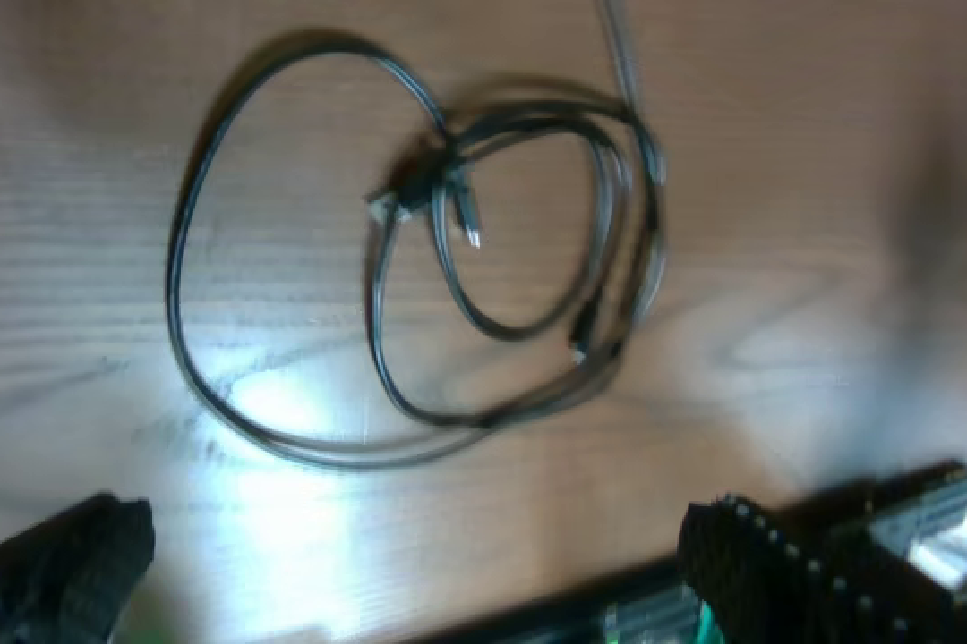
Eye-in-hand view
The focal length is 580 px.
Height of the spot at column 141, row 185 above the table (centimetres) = 0.0
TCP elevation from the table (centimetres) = 15.0
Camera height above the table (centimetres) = 21.9
